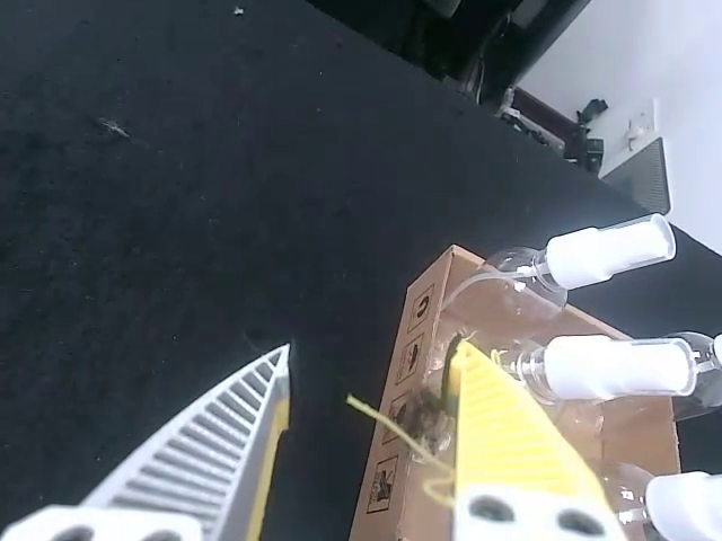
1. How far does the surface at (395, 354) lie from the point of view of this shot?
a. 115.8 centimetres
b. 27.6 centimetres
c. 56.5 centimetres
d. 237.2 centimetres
b.
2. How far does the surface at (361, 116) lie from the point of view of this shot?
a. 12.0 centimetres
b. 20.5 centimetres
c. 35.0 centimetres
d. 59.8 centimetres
c.
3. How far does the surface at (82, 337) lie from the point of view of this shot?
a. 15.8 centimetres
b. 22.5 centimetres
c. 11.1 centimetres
b.
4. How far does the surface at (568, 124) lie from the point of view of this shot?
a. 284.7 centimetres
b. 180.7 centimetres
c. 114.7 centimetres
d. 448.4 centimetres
b.
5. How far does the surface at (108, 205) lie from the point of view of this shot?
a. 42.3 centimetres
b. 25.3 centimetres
b.
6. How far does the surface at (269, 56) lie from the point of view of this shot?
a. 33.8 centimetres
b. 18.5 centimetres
a.
